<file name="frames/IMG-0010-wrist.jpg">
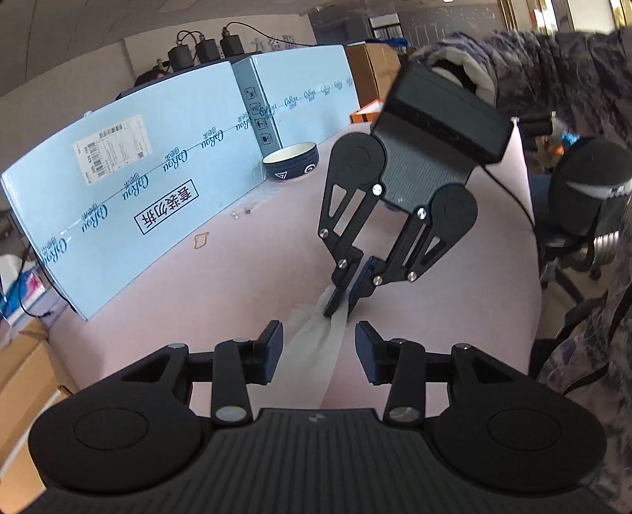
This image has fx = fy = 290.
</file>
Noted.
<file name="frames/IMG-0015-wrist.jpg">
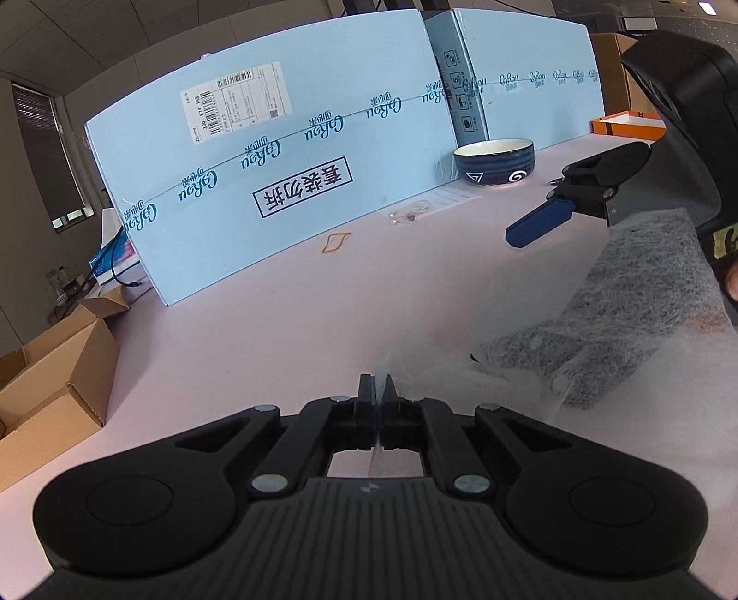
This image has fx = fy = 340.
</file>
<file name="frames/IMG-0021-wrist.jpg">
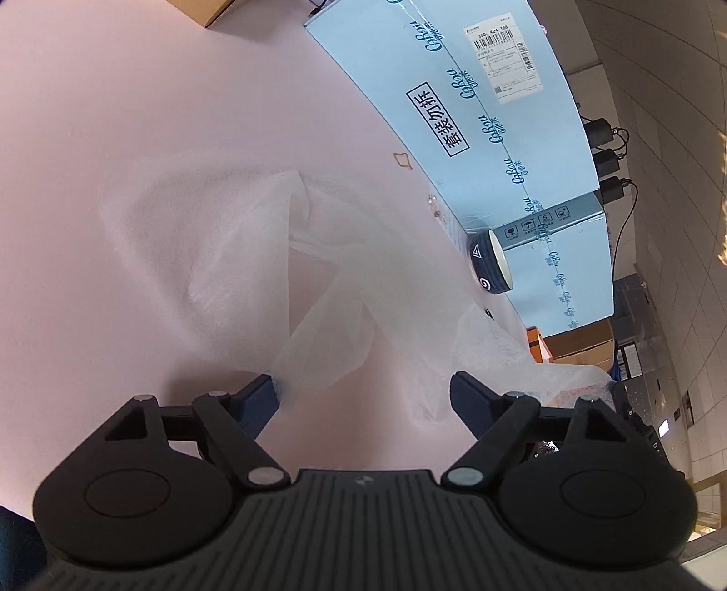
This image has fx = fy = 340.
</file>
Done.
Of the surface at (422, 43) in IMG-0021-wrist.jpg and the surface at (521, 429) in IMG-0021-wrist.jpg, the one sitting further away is the surface at (422, 43) in IMG-0021-wrist.jpg.
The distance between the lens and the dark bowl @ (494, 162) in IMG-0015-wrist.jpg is 383 mm.
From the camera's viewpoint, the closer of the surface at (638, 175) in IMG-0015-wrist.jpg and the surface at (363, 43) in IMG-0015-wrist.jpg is the surface at (638, 175) in IMG-0015-wrist.jpg.
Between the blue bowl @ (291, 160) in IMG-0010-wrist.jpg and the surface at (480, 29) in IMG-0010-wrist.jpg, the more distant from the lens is the surface at (480, 29) in IMG-0010-wrist.jpg.
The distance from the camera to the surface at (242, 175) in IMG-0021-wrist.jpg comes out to 198 mm.
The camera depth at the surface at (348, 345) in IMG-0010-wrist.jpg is 224 mm.
